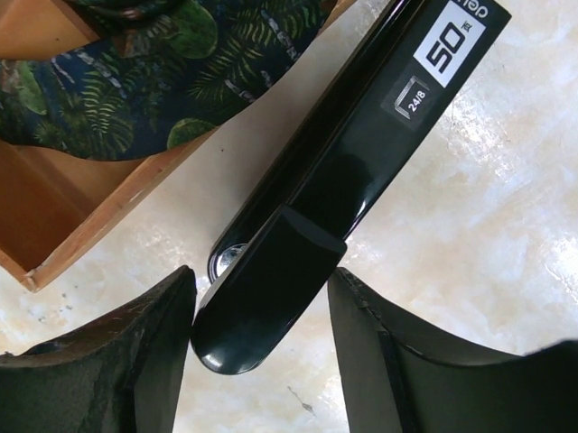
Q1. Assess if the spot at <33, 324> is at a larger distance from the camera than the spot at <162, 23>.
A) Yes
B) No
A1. A

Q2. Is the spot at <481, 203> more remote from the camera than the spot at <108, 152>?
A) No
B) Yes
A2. B

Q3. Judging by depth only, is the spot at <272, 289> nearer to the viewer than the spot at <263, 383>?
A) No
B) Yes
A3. B

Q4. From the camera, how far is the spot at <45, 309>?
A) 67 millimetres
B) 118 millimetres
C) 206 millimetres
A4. C

